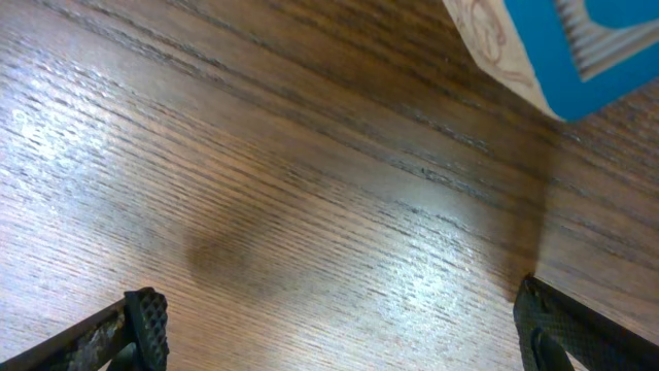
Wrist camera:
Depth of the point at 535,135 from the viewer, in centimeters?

About 7.3 cm from the camera.

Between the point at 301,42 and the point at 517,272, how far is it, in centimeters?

Roughly 8.4 cm in a straight line.

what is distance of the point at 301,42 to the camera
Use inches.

That's 2.6 in.

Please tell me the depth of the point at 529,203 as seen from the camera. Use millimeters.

About 82 mm.

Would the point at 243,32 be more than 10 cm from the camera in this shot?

Nope.

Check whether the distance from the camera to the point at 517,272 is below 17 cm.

Yep.

